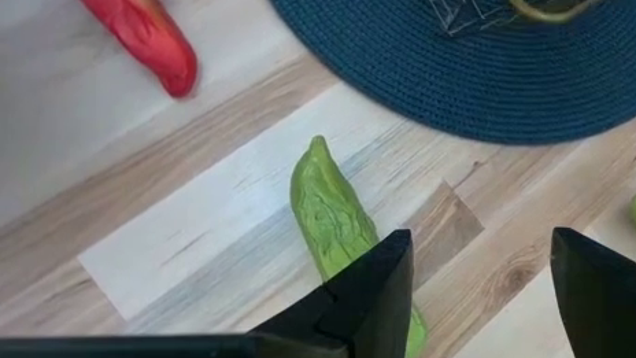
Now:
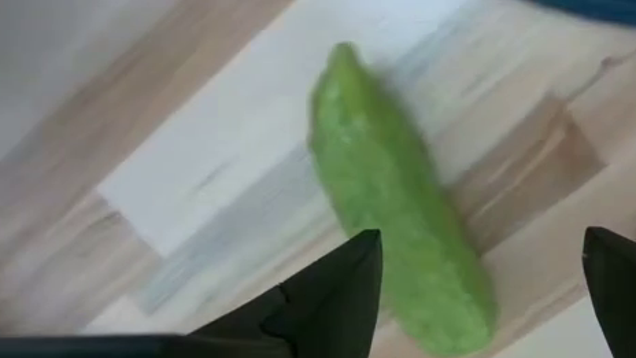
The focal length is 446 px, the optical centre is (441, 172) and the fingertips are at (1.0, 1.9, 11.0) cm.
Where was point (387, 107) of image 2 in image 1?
[344, 180]
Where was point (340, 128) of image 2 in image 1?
[315, 191]
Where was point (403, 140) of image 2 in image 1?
[356, 205]
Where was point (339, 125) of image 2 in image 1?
[314, 189]
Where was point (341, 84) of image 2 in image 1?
[319, 159]
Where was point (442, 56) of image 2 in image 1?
[373, 160]
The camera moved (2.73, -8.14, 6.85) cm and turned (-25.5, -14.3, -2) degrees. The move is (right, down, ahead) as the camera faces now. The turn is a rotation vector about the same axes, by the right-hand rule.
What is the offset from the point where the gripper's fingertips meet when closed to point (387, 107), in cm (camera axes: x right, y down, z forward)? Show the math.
Same point in image 1: (344, 180)
Lens distortion: small
Without the rotation = (344, 180) rotated by (25.5, 14.3, 2) degrees = (458, -31)
Parallax in y = -31 - 107 = -138 px
Pixels from centre = -31 - 172 = -203 px
Depth = (focal length * move down - pixels from centre * move ahead) / parallax = (446 * (-8.14) - (-203) * 6.85) / (-138) = (-3630.44 - (-1390.55)) / (-138) = -2239.89 / (-138) = 16.2 cm
Right of the camera = (x - centre x) * depth / focal length = (387 - 441) * 16.2 / 446 = -2.0 cm
Down from the camera = (y - centre y) * depth / focal length = (107 - 172) * 16.2 / 446 = -2.4 cm
From the fingertips = (right, down, depth) - fingertips = (-2.0, -2.4, 16.2) - (1.0, 1.9, 11.0) = (-3.0, -4.3, 5.2) cm
Between the fingers? no
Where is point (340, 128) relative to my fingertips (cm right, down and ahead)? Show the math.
Same point in image 1: (315, 191)
Lens distortion: small
Without the rotation = (315, 191) rotated by (25.5, 14.3, 2) degrees = (429, -18)
Parallax in y = -18 - 128 = -146 px
Pixels from centre = -18 - 172 = -190 px
Depth = (focal length * move down - pixels from centre * move ahead) / parallax = (446 * (-8.14) - (-190) * 6.85) / (-146) = (-3630.44 - (-1301.5)) / (-146) = -2328.94 / (-146) = 16.0 cm
Right of the camera = (x - centre x) * depth / focal length = (340 - 441) * 16.0 / 446 = -3.6 cm
Down from the camera = (y - centre y) * depth / focal length = (128 - 172) * 16.0 / 446 = -1.6 cm
From the fingertips = (right, down, depth) - fingertips = (-3.6, -1.6, 16.0) - (1.0, 1.9, 11.0) = (-4.6, -3.5, 5.0) cm
Between the fingers? no
